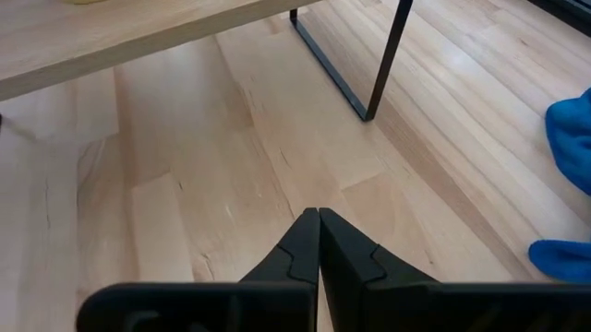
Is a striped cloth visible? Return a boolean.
False
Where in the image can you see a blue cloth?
<571, 138>
